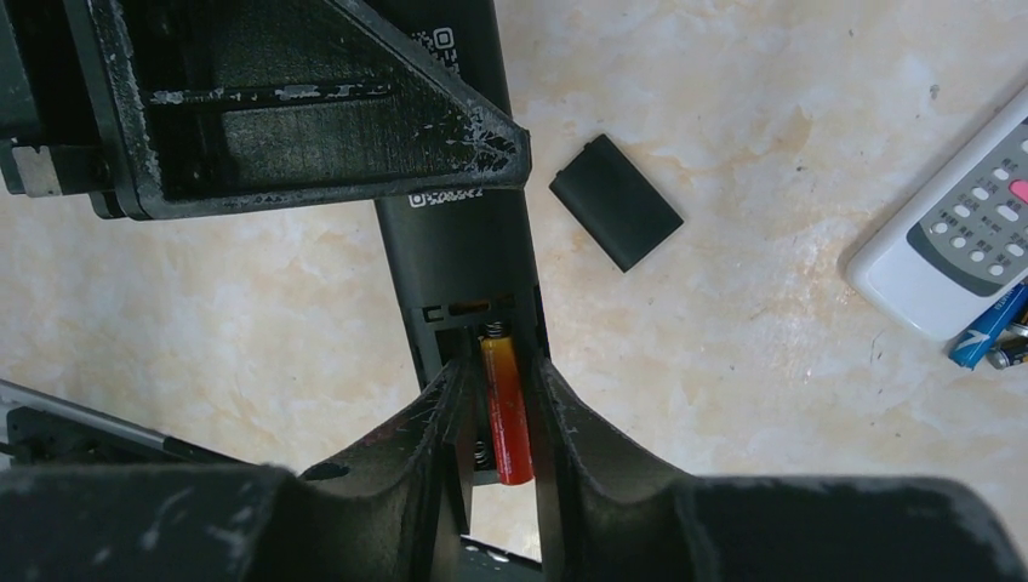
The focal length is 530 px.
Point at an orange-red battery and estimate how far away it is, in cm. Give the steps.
Pixel: (507, 418)
Endpoints: (495, 324), (517, 484)
Size in the image = √((517 - 495)² + (484 - 324)²) = 162 px
Physical size ≈ 4.7 cm
Distance = focal length × physical size / size in the image = 530 × 4.7 / 162 = 15.4 cm
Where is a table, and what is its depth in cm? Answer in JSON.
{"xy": [752, 401], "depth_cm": 27.8}
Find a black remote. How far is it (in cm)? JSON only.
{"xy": [455, 255], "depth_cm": 13.7}
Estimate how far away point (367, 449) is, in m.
0.08
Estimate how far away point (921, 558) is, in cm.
3.0
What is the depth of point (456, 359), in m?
0.14
